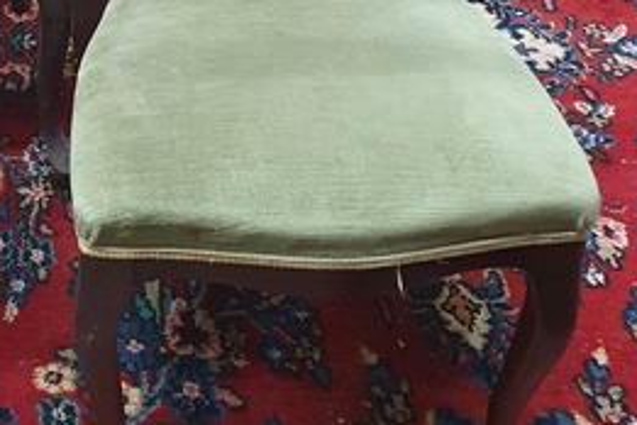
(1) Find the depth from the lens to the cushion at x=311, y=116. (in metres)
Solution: roughly 1.62 m
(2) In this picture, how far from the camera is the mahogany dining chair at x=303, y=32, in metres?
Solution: roughly 1.71 m
